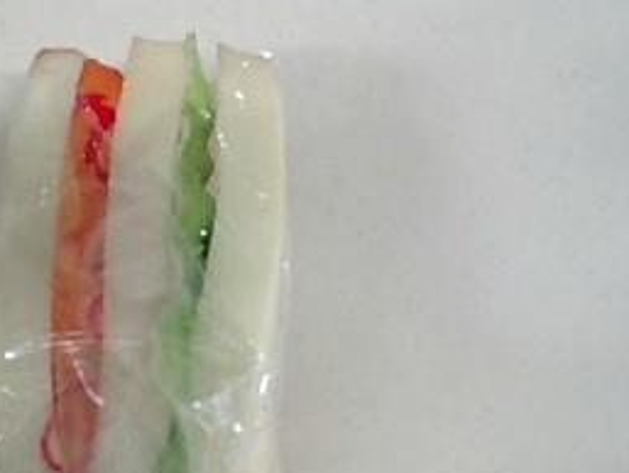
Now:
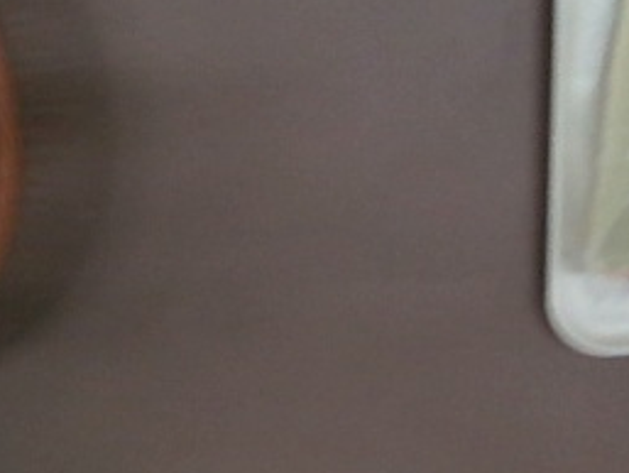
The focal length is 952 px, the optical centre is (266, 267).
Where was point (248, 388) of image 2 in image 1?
out of view
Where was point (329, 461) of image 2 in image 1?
out of view
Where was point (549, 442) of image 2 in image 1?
out of view
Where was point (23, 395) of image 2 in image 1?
out of view
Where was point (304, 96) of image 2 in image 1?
out of view
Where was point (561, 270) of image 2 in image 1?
out of view
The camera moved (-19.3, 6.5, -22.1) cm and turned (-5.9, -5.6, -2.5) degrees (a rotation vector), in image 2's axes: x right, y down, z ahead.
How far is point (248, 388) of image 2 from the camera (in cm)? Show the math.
Same point in image 1: out of view, so can't triangulate
Estimated depth ≈ 51.2 cm
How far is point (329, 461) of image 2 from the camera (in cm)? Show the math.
Same point in image 1: out of view, so can't triangulate
Estimated depth ≈ 52.6 cm
